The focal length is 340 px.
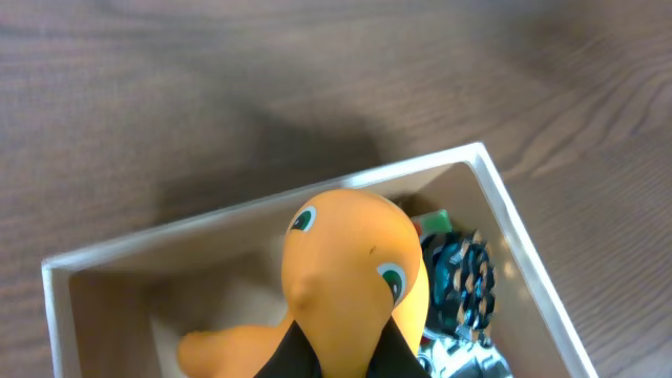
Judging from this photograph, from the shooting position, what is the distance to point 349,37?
308 millimetres

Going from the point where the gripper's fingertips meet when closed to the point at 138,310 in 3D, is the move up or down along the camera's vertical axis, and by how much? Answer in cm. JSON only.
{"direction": "down", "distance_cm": 3.5}

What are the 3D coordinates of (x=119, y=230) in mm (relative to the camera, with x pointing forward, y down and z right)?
(214, 26, -139)

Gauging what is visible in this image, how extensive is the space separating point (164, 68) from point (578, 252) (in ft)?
1.20

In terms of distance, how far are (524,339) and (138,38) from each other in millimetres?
326

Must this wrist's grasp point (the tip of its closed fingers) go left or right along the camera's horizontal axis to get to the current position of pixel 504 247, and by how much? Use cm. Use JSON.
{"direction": "right", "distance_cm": 8.0}

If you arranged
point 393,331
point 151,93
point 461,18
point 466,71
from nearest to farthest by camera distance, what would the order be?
1. point 393,331
2. point 151,93
3. point 466,71
4. point 461,18

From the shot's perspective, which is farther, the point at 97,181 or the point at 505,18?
the point at 505,18

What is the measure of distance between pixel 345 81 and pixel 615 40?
34.3 cm

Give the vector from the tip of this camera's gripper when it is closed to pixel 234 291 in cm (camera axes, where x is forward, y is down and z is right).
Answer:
(12.2, 3.1, -6.5)

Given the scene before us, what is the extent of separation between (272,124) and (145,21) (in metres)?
0.13

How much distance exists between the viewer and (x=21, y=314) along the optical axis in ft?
0.62

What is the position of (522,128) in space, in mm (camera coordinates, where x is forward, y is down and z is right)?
(317, -57, 172)

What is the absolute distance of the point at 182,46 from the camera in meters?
0.27

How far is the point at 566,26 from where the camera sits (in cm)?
38.2

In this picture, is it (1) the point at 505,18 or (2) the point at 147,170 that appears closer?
(2) the point at 147,170

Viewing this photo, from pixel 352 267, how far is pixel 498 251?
0.11 metres

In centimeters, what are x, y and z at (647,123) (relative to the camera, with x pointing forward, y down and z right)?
(35.7, -7.0, 32.7)

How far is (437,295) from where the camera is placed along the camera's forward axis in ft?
0.49

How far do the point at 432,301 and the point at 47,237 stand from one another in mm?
225

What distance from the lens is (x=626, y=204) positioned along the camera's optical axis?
0.31 meters

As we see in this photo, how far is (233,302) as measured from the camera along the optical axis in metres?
0.21

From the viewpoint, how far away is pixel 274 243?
229 millimetres

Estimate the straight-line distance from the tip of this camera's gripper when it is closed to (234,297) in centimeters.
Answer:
14.1

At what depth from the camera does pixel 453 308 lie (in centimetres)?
14.8

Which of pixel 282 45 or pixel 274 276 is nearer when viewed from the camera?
pixel 274 276

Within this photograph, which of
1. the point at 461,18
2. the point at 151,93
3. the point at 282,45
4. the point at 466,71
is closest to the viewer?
the point at 151,93
